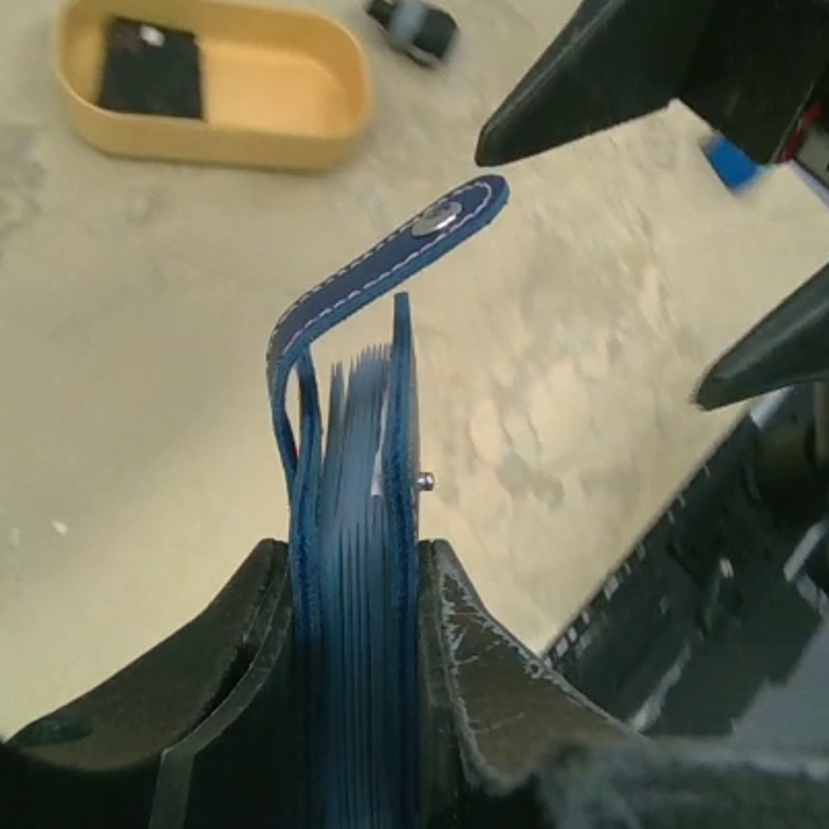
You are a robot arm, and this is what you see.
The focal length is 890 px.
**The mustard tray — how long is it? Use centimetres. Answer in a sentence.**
I'd say 19.2cm.

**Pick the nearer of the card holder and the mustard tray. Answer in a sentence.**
The card holder sits closer.

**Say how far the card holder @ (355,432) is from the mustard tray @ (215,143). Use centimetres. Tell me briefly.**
Just about 44.5cm.

